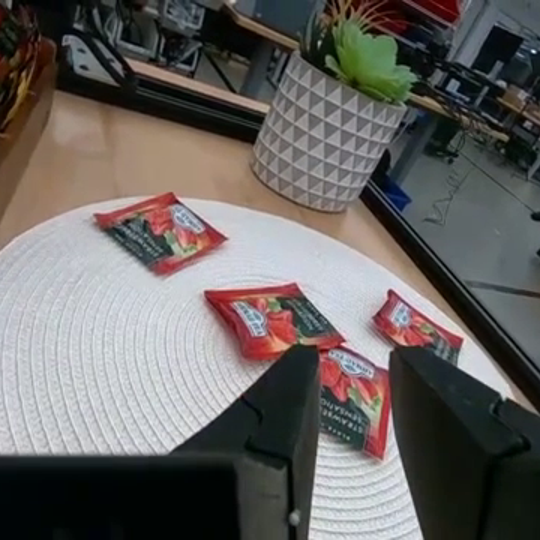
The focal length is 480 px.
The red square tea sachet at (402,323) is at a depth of 382 mm.
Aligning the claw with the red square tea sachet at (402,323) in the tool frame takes 65 mm right and 115 mm down.
